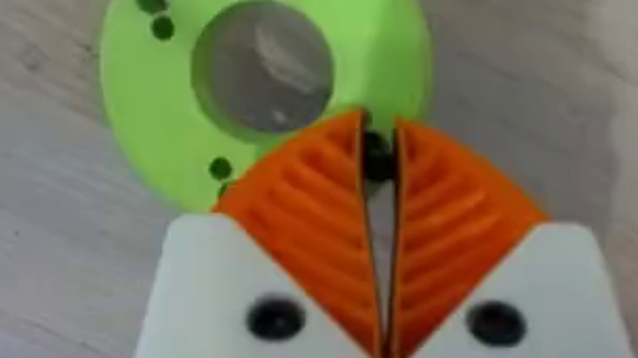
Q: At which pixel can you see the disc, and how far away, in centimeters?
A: (262,53), 26.3 centimeters
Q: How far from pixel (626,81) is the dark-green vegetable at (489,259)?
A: I'd need a view that shows the dark-green vegetable, and this one doesn't.
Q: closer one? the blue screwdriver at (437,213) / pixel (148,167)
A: I don't see any blue screwdriver in this image.
